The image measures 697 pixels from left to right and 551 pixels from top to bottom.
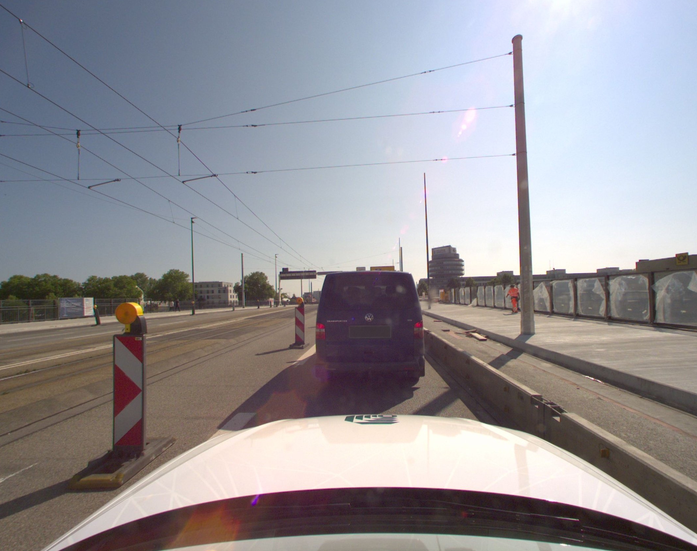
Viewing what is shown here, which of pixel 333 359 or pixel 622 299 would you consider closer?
pixel 333 359

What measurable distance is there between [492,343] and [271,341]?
285 inches

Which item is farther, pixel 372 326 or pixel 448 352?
pixel 448 352

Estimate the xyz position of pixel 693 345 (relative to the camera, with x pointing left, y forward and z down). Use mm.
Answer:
(-7673, 6582, 1533)

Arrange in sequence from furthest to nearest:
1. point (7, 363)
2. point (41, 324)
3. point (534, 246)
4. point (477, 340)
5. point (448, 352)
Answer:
point (41, 324) > point (477, 340) > point (534, 246) > point (7, 363) > point (448, 352)

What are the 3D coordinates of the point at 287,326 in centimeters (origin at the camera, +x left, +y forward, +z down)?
(304, 1624, 253)

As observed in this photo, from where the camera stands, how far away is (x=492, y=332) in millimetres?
10934

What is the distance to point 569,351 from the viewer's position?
6.94m

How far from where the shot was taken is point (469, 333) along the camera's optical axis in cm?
1231

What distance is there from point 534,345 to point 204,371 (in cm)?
798

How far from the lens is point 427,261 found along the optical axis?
28181 millimetres

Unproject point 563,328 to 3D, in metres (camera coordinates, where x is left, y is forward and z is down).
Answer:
(-7.50, 10.60, 1.80)

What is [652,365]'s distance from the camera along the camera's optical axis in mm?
5302

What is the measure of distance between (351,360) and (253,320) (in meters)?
15.2

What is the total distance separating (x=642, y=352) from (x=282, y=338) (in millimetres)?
10083

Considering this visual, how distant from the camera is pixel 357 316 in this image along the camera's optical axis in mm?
5074

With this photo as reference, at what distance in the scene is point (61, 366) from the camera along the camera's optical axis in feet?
22.6

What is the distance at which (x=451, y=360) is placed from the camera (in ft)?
19.7

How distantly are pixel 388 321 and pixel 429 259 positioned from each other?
2423 centimetres

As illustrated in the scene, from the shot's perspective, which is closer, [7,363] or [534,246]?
[7,363]

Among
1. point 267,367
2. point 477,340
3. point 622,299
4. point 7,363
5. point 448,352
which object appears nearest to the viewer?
point 448,352

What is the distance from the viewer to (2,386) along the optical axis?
535 centimetres

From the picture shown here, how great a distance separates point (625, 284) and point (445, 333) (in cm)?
704
